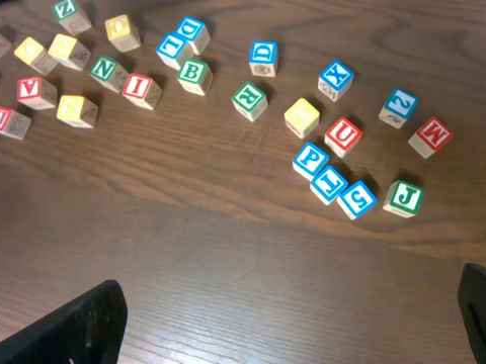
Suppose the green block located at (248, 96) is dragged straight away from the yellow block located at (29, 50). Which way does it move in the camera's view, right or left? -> right
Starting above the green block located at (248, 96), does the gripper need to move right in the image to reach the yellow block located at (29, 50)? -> no
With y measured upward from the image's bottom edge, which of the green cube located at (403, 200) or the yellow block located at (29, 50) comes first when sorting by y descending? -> the yellow block
